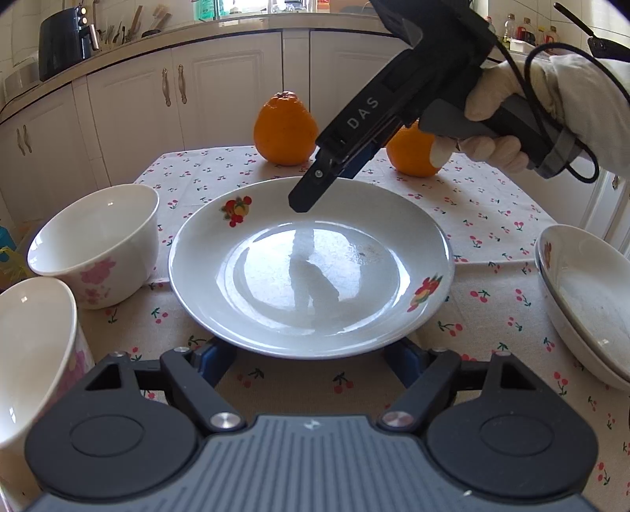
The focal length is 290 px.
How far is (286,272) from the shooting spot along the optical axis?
19.2 centimetres

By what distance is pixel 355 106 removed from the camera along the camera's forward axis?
5.63 inches

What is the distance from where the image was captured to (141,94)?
786 mm

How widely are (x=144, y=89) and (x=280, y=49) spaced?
1.637 feet

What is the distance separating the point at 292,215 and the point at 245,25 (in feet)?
2.752

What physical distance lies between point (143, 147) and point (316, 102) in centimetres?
67.0

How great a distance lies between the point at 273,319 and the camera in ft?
0.536

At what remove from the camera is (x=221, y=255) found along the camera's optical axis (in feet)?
0.643

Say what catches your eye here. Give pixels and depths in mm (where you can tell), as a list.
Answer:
- plate (311, 272): 192 mm
- glove (547, 84)

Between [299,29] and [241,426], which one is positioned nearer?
[241,426]

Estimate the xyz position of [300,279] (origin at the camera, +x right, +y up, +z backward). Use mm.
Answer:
(-7, -9, -188)

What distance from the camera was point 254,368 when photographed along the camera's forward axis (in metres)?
0.150

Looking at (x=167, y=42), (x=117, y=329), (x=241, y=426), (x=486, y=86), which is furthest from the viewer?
(x=167, y=42)

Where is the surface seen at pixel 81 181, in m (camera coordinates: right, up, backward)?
(-1.019, 0.367, -0.961)

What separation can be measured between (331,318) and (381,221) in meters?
0.091

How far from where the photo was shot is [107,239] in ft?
0.669

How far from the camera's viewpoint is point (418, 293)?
160 millimetres
